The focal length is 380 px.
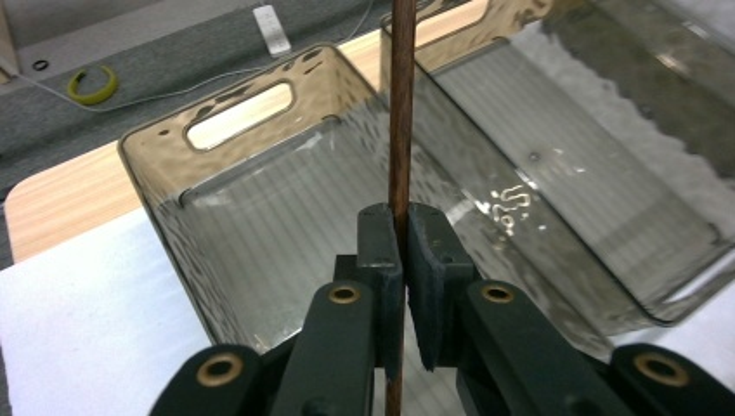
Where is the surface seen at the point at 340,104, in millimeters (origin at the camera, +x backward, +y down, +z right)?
(-306, -84, -20)

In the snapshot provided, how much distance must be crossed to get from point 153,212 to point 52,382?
134 mm

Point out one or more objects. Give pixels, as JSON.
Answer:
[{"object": "brown chopstick", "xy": [399, 111]}]

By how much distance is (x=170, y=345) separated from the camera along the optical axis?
0.796 ft

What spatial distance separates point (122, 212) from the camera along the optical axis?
303 mm

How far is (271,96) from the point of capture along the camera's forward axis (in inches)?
10.84

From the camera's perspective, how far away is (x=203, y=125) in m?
0.261

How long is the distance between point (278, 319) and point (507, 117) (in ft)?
0.829

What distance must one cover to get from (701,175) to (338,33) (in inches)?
47.92

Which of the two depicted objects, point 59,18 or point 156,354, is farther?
point 59,18

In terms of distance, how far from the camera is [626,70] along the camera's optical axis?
28.3cm

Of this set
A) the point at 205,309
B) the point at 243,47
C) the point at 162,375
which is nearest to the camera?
the point at 205,309

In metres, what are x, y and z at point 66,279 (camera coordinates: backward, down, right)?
(-0.262, 0.051, -0.211)

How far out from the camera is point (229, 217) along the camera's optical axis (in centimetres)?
28.5

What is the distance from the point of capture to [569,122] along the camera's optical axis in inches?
12.84

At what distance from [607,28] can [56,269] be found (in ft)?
1.453

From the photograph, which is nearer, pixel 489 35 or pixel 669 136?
pixel 669 136

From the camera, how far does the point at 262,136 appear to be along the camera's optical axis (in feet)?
0.989
